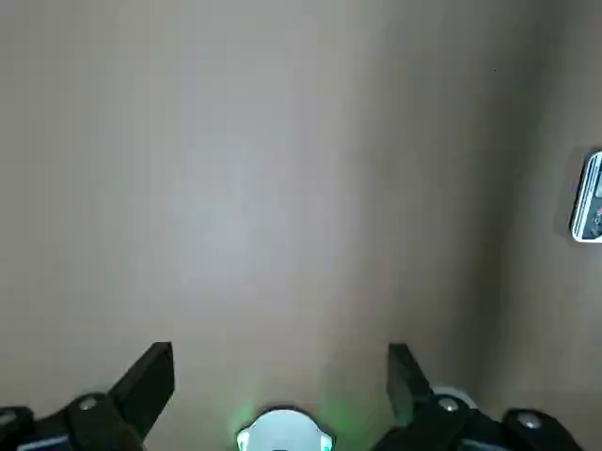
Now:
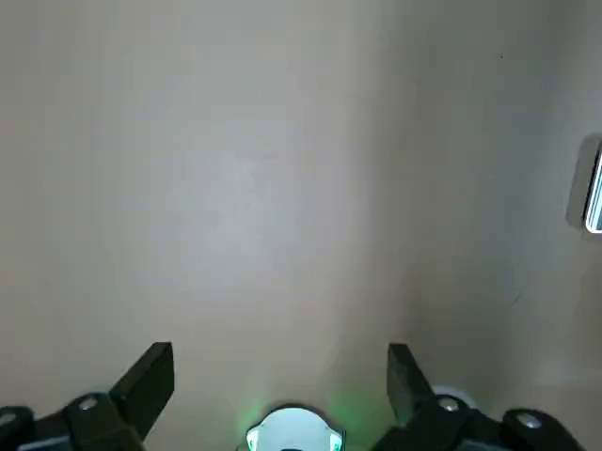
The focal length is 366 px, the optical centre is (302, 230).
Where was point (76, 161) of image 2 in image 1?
[75, 160]
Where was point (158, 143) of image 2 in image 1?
[157, 144]
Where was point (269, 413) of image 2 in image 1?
[260, 415]
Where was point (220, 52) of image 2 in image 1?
[221, 57]
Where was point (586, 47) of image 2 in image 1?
[573, 63]
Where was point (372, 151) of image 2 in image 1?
[368, 157]
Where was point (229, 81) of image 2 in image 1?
[229, 85]
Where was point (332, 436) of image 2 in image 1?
[322, 438]
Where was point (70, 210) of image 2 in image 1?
[66, 209]
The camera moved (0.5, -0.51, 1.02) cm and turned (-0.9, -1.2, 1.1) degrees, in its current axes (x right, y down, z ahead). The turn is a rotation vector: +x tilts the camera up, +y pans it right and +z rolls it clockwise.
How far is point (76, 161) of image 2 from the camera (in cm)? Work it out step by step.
Match in image 1: (75, 160)
Lens distortion: small
With the camera's turn undone = (75, 160) rotated by (0.9, 1.2, -1.1) degrees = (83, 159)
Shift in x = 83 - 76 = 7 px, too small to triangulate
Depth by eye ≈ 58.9 cm
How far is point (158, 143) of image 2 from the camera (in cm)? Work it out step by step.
Match in image 1: (157, 144)
Lens distortion: small
With the camera's turn undone = (157, 144) rotated by (0.9, 1.2, -1.1) degrees = (164, 141)
Shift in x = 164 - 158 = 6 px, too small to triangulate
Depth by eye ≈ 57.6 cm
